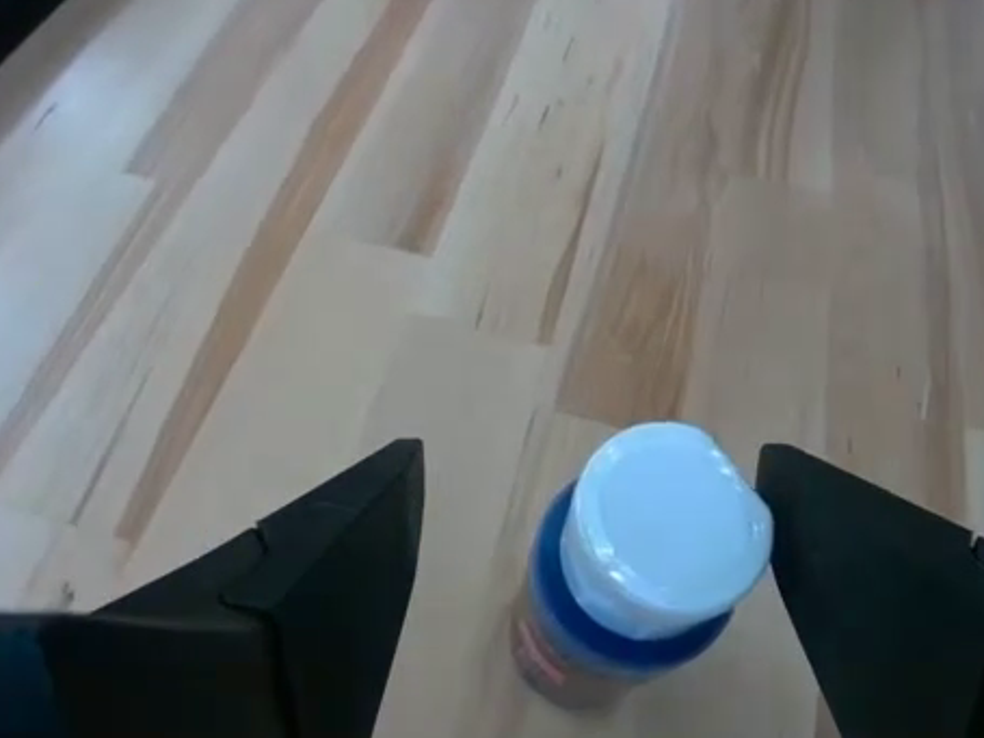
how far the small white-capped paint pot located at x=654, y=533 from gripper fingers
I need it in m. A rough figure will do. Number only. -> 0.02
